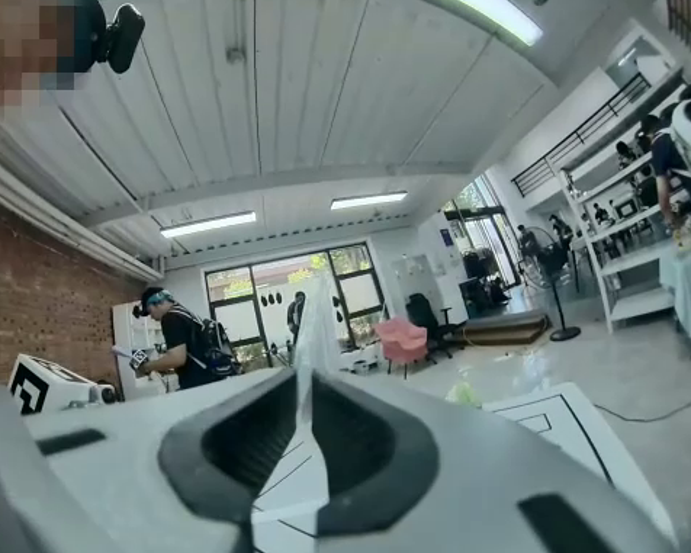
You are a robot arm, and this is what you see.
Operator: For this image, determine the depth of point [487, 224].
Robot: 516.3 cm.
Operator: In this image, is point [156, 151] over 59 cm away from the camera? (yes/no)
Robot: Yes.
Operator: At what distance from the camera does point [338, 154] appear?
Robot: 234.3 cm.
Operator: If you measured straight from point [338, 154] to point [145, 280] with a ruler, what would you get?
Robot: 389.9 cm.
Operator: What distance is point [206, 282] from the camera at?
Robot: 369.0 cm.
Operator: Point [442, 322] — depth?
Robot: 400.0 cm.
